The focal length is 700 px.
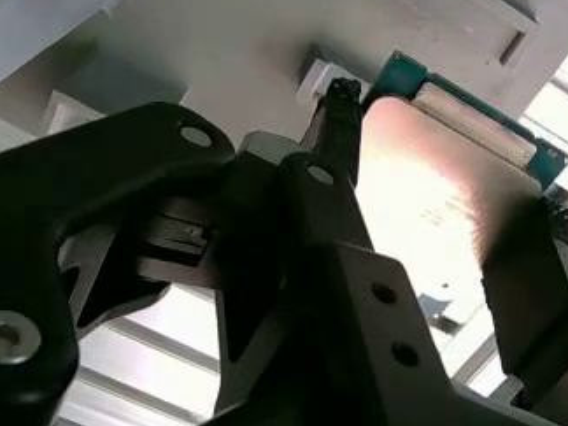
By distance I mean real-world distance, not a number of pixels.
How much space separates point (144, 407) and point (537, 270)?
27.1 centimetres

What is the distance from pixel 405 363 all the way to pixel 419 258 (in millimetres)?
77

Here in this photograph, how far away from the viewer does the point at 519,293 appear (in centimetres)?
13.7

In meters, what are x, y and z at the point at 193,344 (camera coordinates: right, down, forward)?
(-0.041, 0.062, 0.335)

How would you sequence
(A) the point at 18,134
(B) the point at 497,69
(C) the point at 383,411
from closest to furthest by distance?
(C) the point at 383,411, (B) the point at 497,69, (A) the point at 18,134

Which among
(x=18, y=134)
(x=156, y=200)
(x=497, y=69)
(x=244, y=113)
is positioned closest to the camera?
(x=156, y=200)

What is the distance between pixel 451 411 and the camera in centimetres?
7.3

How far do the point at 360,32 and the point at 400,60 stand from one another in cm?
10.9

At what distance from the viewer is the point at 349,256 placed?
8.9 centimetres

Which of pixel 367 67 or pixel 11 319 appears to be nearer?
pixel 11 319

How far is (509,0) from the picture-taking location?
8.77 inches

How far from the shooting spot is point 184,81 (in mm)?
259

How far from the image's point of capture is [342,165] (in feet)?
0.386

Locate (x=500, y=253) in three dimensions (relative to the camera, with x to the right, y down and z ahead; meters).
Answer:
(0.048, 0.009, 0.149)

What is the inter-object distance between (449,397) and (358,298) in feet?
0.052

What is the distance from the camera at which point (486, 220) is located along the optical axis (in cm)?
14.6

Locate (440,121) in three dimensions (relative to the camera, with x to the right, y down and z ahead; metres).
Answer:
(0.031, -0.018, 0.137)

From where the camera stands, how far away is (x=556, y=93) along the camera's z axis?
246mm

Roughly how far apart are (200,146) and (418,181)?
5.4 centimetres

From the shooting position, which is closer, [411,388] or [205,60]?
[411,388]

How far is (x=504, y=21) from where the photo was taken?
0.219 m

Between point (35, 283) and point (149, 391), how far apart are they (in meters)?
0.294

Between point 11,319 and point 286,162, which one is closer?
point 11,319
